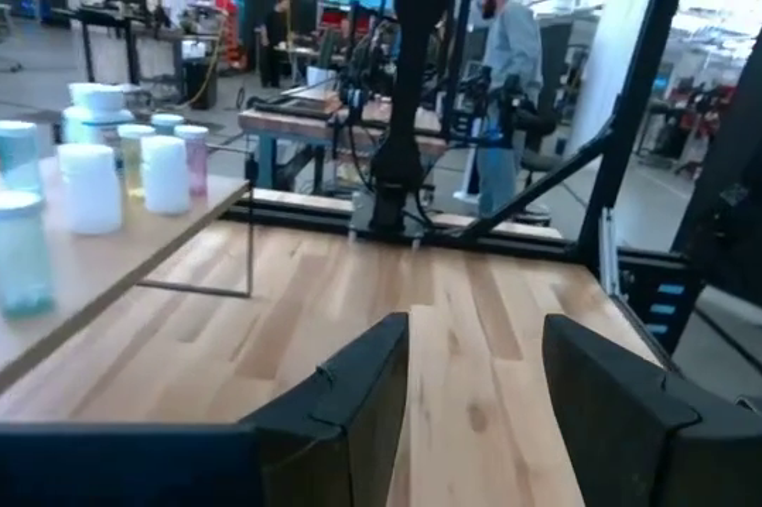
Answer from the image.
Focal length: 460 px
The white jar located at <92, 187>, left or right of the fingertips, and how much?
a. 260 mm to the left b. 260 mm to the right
a

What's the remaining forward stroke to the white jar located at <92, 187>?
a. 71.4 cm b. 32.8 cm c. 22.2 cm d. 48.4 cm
c

